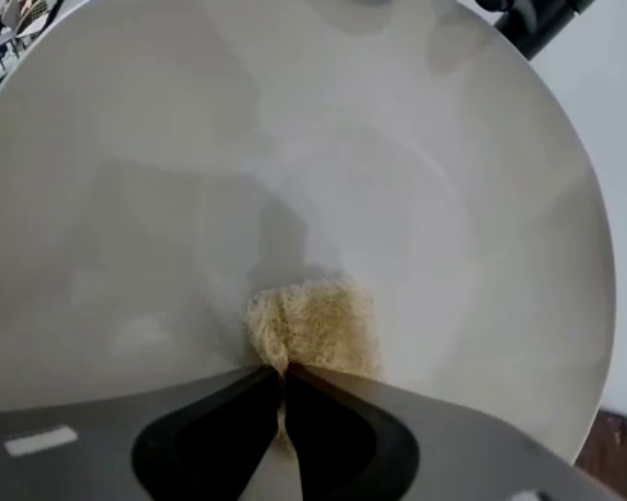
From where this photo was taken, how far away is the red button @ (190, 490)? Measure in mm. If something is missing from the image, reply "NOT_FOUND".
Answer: NOT_FOUND
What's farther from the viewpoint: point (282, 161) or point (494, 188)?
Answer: Point (494, 188).
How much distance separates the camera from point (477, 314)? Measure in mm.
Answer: Roughly 134 mm.
